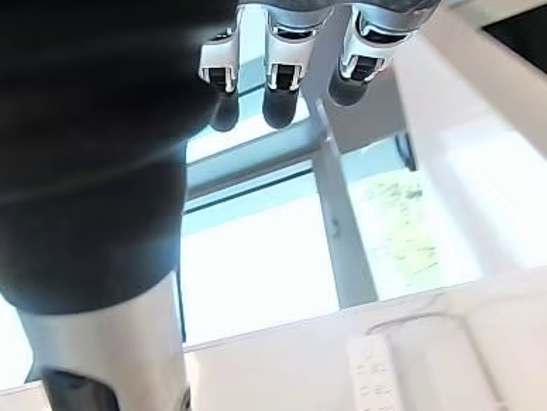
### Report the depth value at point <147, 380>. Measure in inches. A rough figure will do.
2 inches

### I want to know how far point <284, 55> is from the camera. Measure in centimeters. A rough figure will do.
15 centimeters

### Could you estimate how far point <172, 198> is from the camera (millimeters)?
56 millimeters

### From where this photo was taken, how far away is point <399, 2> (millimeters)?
94 millimeters

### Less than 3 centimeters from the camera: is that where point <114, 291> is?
no

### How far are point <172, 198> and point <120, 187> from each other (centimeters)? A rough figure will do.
1 centimeter

